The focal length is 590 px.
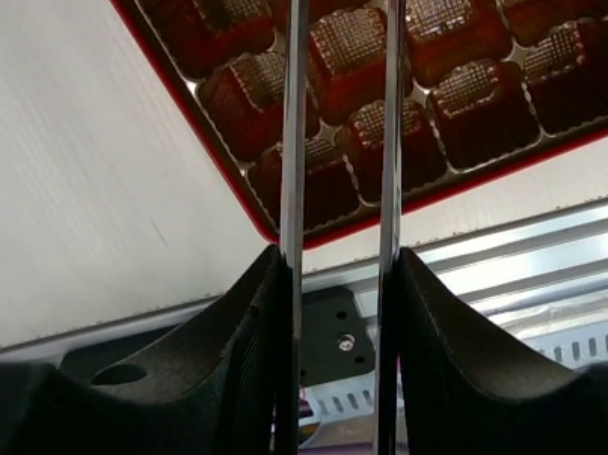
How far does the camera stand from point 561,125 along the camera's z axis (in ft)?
0.810

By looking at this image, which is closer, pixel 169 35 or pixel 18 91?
pixel 169 35

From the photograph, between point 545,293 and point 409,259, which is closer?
point 409,259

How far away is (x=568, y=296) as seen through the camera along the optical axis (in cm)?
36.4

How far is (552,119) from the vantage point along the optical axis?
250 mm

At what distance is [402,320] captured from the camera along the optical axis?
4.59 inches

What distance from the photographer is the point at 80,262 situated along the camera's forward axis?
1.203 ft

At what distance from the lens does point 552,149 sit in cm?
24.7

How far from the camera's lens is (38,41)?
0.950 feet

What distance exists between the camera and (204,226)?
13.67 inches

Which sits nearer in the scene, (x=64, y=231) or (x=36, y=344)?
(x=64, y=231)

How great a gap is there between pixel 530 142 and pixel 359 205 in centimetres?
8.1

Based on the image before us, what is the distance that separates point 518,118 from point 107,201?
22.4 cm

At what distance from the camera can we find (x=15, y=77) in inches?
11.85

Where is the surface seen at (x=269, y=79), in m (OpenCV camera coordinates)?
(-0.016, -0.071, 0.281)

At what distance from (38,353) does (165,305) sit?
9.9 centimetres

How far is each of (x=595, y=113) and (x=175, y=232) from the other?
232 millimetres

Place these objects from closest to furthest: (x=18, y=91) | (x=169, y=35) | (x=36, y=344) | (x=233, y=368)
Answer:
(x=233, y=368) < (x=169, y=35) < (x=18, y=91) < (x=36, y=344)

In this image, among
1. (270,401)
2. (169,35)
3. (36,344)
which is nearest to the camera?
(270,401)

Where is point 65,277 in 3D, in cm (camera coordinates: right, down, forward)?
(-14.4, 3.0, 37.4)

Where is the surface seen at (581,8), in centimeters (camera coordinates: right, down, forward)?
(11.5, -9.0, 23.0)

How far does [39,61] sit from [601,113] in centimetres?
26.5

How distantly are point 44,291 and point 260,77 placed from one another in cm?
20.3
